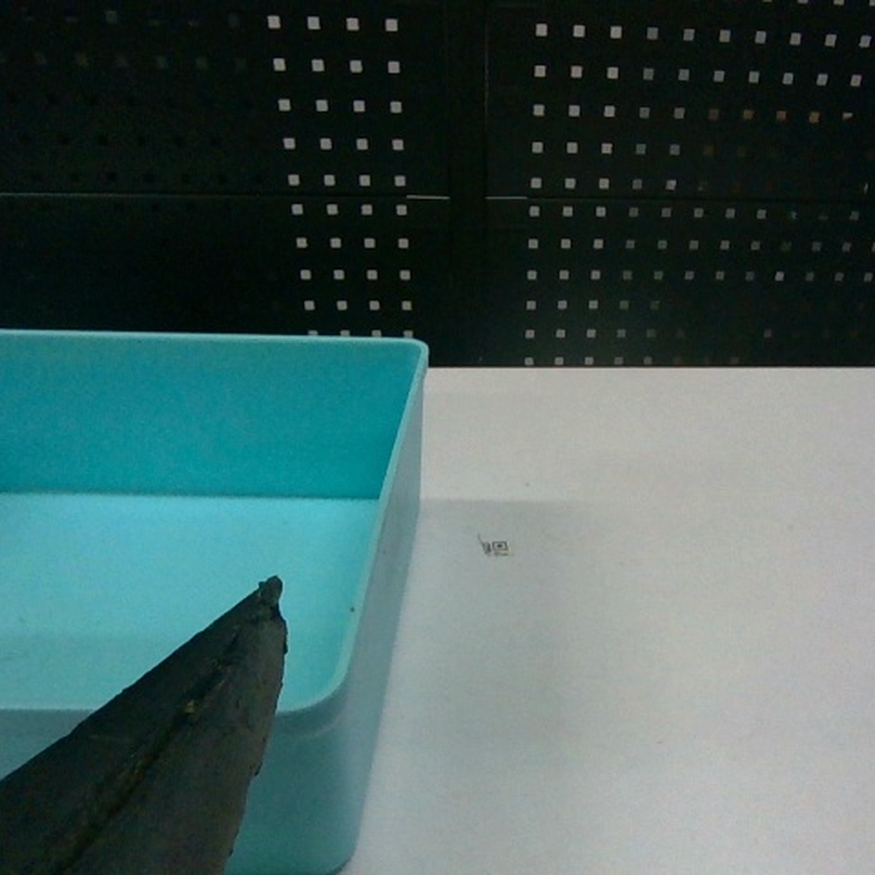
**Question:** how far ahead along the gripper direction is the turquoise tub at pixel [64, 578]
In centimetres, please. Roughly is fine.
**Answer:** 21 centimetres.

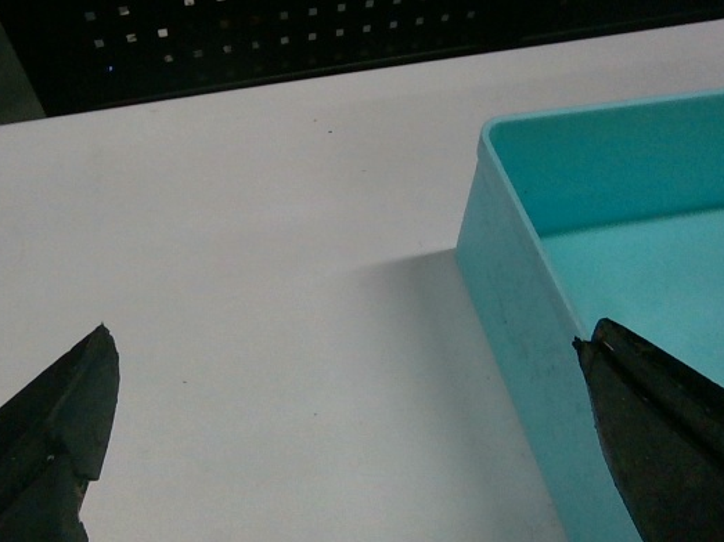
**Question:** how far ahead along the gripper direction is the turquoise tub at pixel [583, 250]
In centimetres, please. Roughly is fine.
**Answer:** 21 centimetres.

